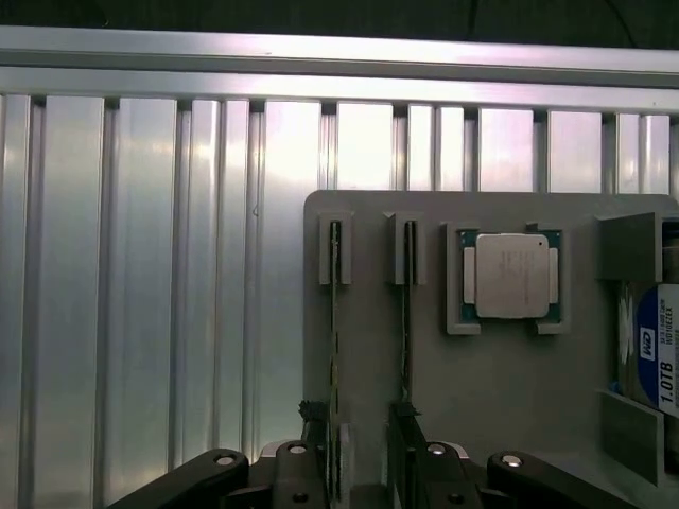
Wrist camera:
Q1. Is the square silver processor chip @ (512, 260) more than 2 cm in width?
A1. Yes.

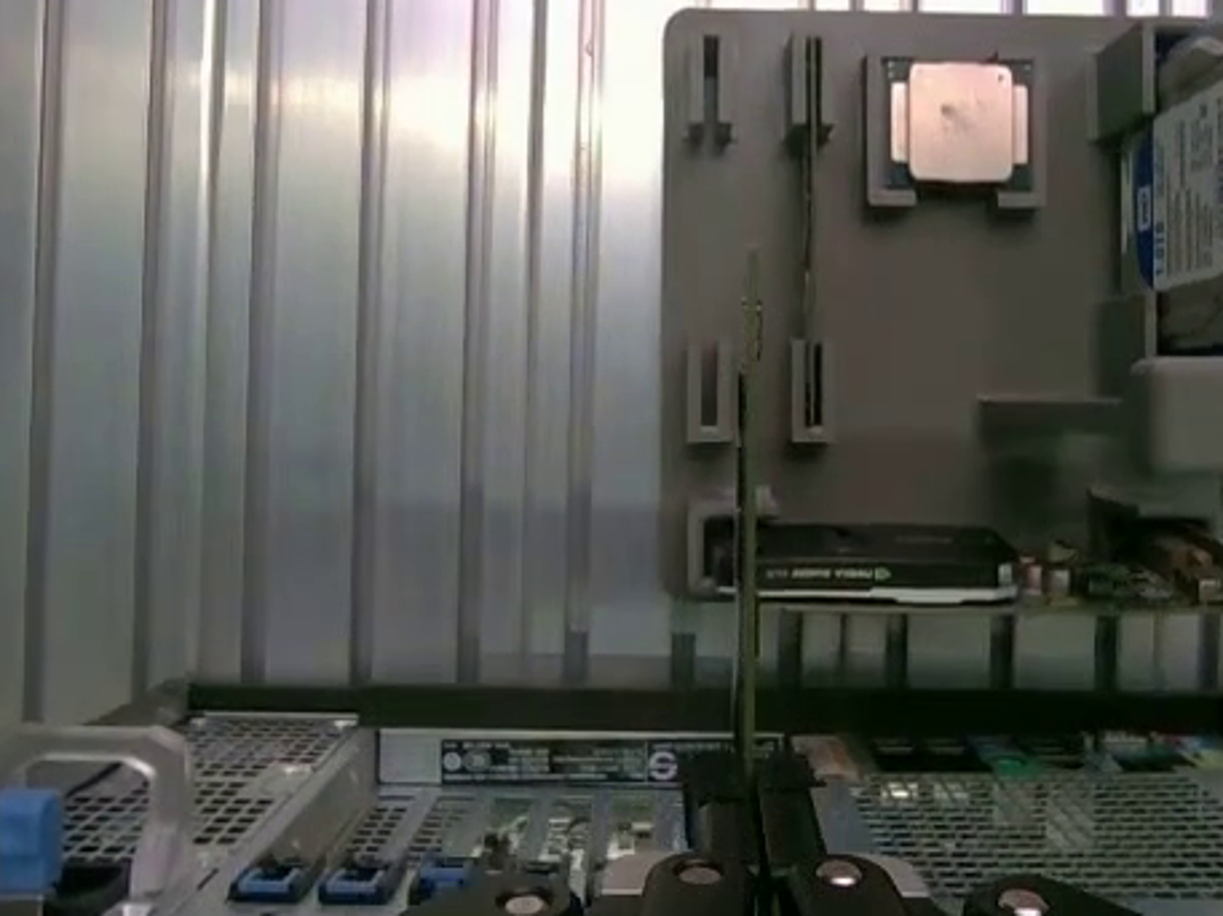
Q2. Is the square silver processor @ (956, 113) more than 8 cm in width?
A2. No.

